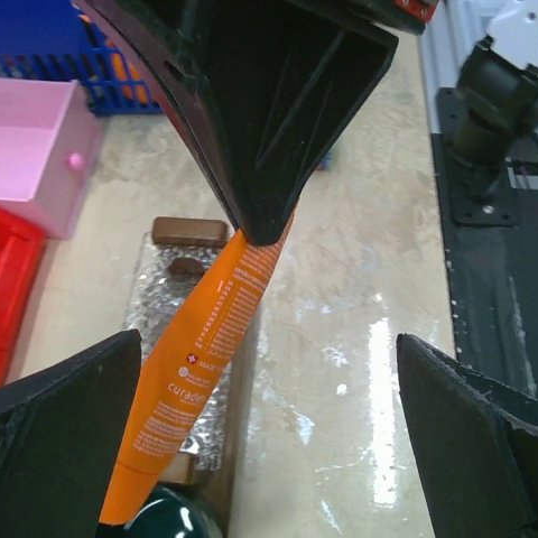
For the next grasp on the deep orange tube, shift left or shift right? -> left
